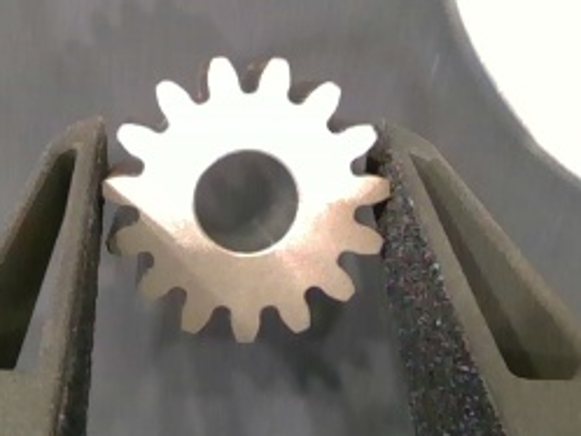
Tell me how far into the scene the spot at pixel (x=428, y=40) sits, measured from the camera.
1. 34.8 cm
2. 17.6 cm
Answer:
2
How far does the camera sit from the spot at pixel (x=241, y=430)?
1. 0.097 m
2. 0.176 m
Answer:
2
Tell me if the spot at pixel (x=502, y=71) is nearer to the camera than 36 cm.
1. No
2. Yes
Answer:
2
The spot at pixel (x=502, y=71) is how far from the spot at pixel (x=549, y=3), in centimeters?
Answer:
1.8 cm
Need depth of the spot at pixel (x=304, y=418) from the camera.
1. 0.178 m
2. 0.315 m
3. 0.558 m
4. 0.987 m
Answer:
1
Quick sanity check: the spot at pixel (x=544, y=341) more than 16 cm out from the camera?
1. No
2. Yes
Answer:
1
